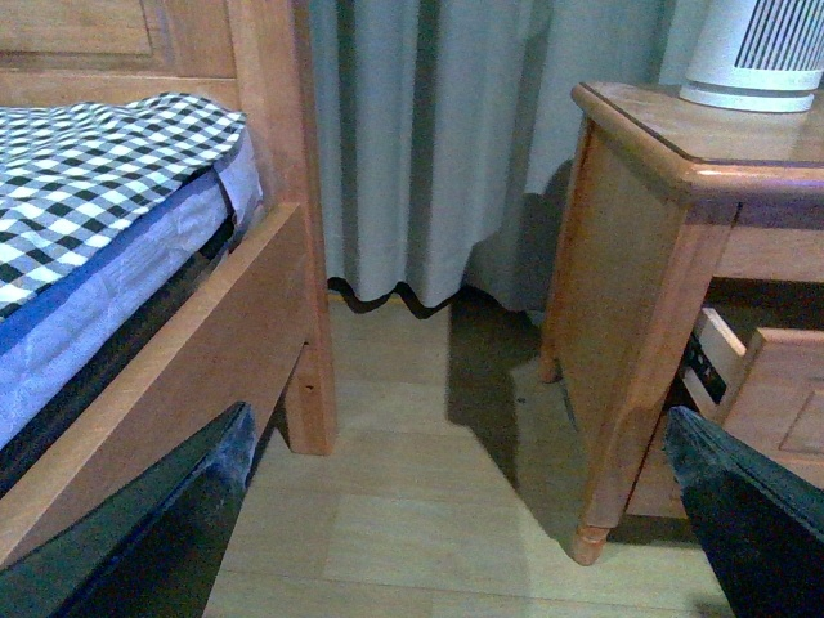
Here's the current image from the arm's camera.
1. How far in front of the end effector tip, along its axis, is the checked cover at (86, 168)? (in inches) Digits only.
10.0
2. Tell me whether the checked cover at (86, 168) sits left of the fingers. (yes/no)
Yes.
